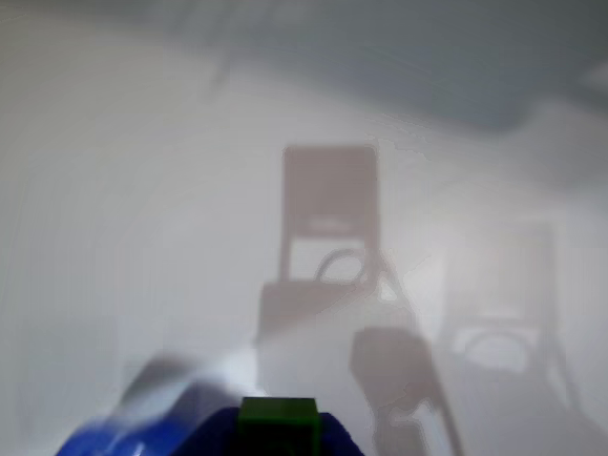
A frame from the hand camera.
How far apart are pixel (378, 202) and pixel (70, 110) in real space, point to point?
approx. 0.216m
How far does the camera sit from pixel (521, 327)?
approx. 0.190m
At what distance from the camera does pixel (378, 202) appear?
approx. 0.211m
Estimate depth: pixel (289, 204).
approx. 0.216m
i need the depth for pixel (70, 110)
approx. 0.248m
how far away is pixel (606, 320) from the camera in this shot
approx. 0.186m
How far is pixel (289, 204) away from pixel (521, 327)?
approx. 0.139m
